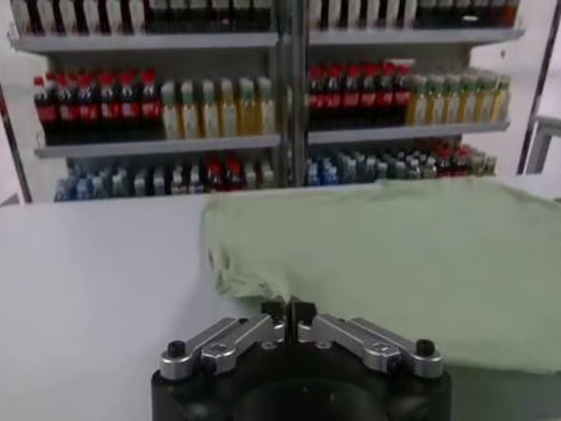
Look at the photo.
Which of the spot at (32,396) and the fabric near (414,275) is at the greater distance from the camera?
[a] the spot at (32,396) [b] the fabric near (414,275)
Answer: b
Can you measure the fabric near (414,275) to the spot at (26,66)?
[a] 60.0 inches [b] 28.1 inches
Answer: a
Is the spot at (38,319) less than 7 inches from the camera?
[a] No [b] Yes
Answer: a
